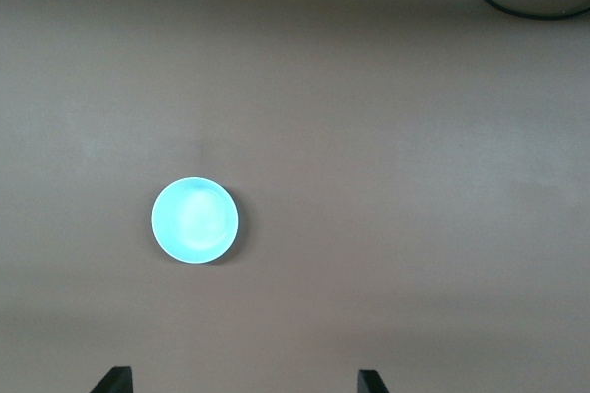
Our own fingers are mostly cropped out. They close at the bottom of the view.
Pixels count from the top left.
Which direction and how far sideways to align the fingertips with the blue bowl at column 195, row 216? 10.2 centimetres left
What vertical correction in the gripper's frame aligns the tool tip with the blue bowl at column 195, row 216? 4.4 centimetres up
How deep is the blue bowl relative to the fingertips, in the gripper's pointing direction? approximately 41.7 centimetres
